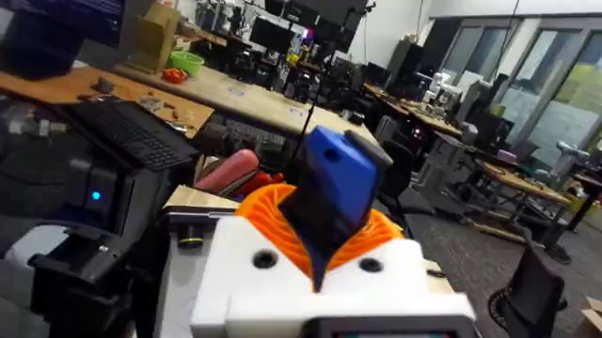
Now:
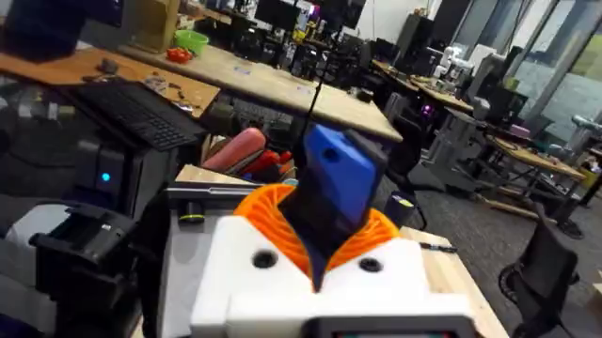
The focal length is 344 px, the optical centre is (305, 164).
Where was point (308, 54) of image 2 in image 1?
[301, 77]
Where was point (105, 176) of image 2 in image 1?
[95, 194]
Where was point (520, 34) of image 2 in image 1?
[506, 62]
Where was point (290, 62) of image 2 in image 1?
[283, 84]
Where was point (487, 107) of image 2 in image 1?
[475, 132]
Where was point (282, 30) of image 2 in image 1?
[276, 53]
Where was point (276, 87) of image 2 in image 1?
[269, 109]
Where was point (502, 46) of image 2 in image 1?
[489, 73]
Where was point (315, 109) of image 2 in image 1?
[307, 131]
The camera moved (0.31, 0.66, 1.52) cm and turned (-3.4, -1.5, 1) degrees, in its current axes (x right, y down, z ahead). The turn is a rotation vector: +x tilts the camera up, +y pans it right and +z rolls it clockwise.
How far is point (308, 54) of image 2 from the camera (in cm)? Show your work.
In image 1: (301, 77)
Lens distortion: small
Without the rotation = (301, 77) rotated by (3.4, 1.5, -1) degrees = (308, 55)
Shift in y = 55 - 54 = 1 px, too small to triangulate
Depth by eye ≈ 331.5 cm
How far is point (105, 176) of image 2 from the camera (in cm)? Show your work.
In image 1: (95, 194)
Lens distortion: small
Without the rotation = (95, 194) rotated by (3.4, 1.5, -1) degrees = (108, 177)
Shift in x = 108 - 105 = 3 px, too small to triangulate
Depth by eye ≈ 142.0 cm
